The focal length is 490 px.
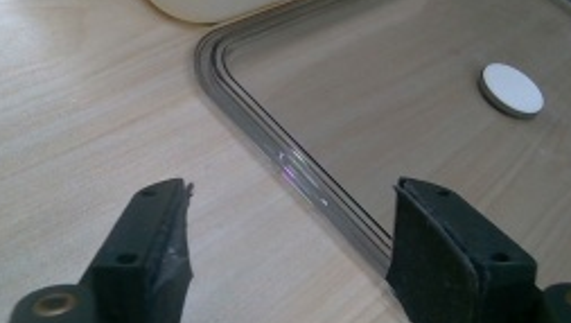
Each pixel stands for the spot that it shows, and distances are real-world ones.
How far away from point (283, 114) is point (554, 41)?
22.2cm

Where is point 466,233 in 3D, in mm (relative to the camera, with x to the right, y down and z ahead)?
(29, 12, 81)

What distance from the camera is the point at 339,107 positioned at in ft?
0.731

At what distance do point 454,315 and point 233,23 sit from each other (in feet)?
0.604

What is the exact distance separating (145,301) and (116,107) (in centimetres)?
12.6

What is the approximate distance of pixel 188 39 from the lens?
21.6 cm

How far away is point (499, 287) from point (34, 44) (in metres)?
0.183

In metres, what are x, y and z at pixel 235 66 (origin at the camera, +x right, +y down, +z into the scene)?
(-0.022, -0.041, 0.216)

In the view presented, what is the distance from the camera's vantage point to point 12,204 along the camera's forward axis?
144mm

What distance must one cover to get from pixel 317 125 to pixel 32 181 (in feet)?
0.375

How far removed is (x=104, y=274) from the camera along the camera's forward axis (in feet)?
0.226

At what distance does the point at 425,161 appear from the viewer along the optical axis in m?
0.221

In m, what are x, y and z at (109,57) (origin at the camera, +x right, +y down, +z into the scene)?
(-0.071, -0.042, 0.194)

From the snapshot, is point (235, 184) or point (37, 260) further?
point (235, 184)

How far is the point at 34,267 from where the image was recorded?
13.5 cm

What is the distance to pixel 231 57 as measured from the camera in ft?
0.716

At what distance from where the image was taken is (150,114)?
0.184 metres

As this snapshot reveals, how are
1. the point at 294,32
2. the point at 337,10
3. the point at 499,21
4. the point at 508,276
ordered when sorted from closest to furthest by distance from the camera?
the point at 508,276 → the point at 294,32 → the point at 337,10 → the point at 499,21

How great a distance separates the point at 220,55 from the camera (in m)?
0.216

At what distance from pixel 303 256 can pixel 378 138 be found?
0.074m

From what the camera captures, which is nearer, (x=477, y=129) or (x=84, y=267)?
(x=84, y=267)

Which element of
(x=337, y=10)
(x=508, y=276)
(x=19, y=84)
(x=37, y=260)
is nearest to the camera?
(x=508, y=276)
